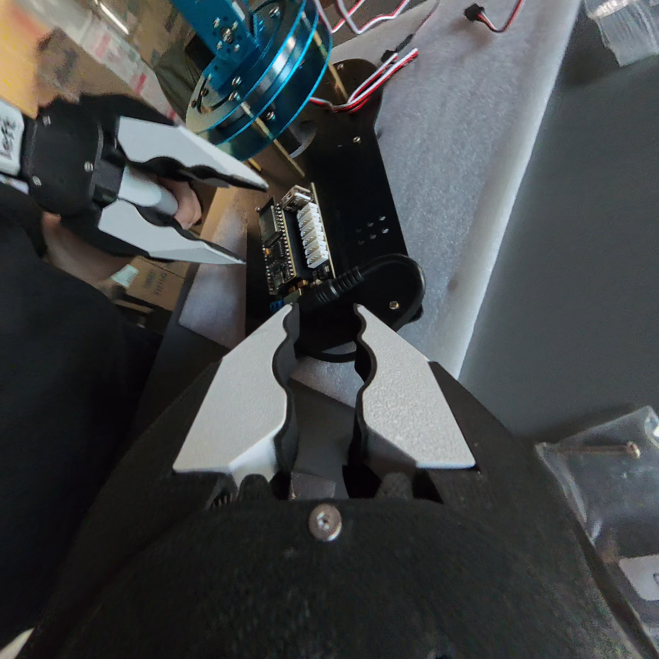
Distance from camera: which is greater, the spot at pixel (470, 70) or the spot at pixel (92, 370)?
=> The spot at pixel (92, 370)
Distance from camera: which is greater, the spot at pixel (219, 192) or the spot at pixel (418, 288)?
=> The spot at pixel (219, 192)
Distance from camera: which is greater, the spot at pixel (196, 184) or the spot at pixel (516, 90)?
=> The spot at pixel (196, 184)
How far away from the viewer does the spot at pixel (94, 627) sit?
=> 39 mm
